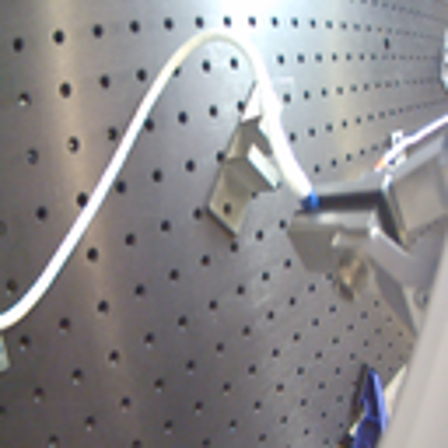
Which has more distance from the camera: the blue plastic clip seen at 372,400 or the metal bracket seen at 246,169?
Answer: blue plastic clip
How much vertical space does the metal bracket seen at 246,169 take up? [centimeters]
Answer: 2.9
